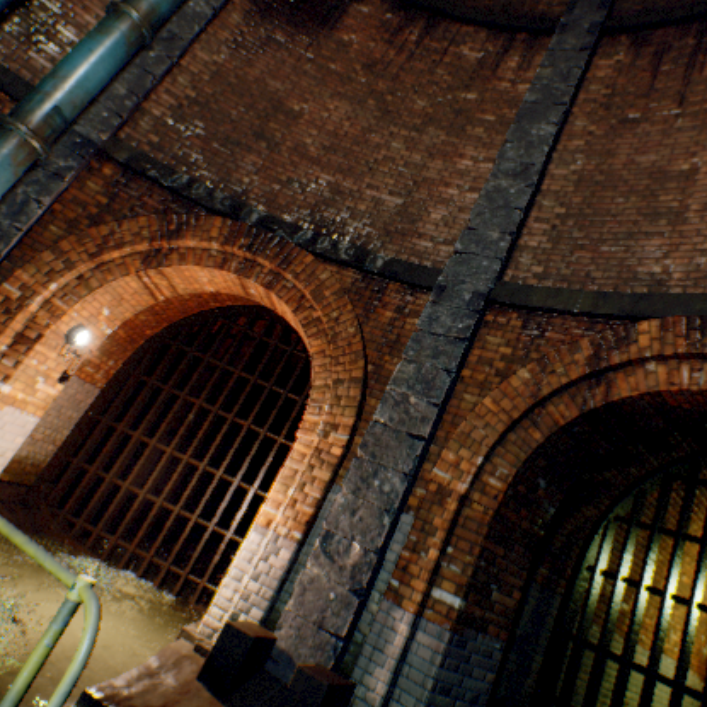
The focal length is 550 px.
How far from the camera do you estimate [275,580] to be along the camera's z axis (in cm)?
563

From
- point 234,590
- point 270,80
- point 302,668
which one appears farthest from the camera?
point 270,80

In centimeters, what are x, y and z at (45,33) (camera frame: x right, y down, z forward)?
(-397, -421, 748)

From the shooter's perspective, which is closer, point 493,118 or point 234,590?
point 234,590

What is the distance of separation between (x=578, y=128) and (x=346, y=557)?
239 inches

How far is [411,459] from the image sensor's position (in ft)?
18.2

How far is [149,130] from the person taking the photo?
7.73 meters

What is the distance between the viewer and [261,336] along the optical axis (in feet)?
32.4

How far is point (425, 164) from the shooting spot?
7.58 meters

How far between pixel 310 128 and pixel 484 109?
2.60 meters

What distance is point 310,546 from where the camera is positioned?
5.77 metres

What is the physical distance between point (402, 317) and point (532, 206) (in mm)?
2198

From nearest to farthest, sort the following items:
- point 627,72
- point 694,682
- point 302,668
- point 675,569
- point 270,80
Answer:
point 302,668 < point 675,569 < point 627,72 < point 270,80 < point 694,682

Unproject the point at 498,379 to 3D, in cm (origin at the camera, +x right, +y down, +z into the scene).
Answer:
(157, 27, 572)

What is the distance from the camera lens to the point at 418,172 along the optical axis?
7540mm

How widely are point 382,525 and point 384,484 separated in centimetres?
39

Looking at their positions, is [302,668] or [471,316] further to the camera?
[471,316]

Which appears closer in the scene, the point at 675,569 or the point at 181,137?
the point at 675,569

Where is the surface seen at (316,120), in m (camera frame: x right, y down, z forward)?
(-0.53, -3.50, 8.08)

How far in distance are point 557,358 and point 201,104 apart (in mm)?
6164

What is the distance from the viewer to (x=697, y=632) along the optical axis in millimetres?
9914

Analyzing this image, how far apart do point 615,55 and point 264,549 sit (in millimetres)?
7996

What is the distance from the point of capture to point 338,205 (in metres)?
7.54
